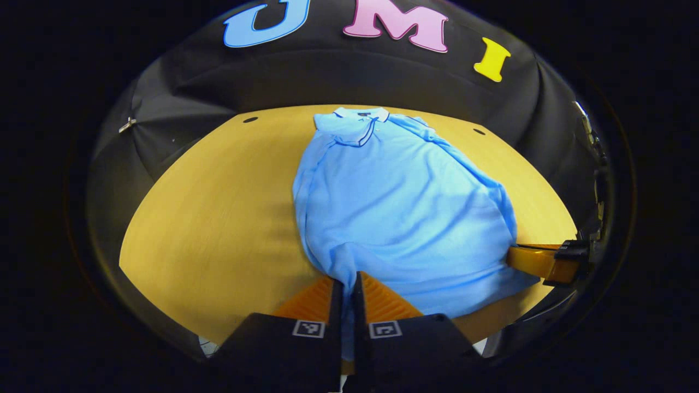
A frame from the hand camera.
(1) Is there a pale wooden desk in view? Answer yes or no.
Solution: yes
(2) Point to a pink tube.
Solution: pink tube not found
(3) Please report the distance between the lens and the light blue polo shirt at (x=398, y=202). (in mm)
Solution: 208 millimeters
